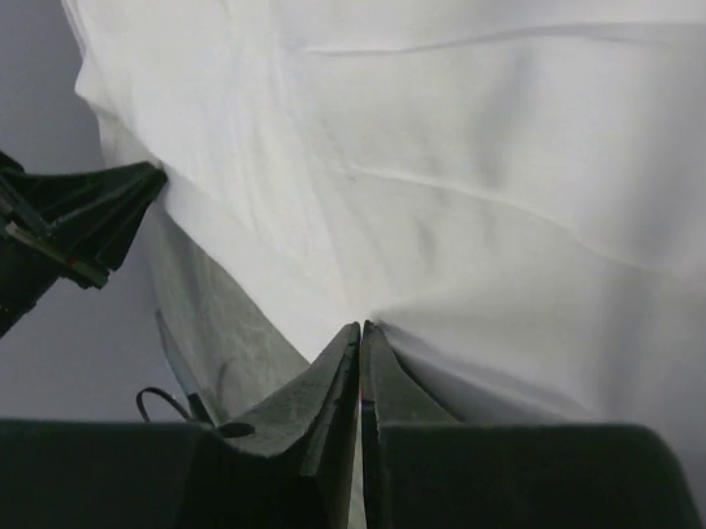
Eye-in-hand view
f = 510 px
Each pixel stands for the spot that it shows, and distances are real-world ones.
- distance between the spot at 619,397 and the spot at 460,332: 1.5 in.
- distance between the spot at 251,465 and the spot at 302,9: 5.1 in.
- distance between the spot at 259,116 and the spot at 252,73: 0.6 in.
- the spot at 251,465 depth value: 1.6 in.
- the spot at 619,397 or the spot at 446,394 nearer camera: The spot at 619,397.
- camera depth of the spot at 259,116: 7.3 in.
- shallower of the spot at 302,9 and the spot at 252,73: The spot at 302,9.
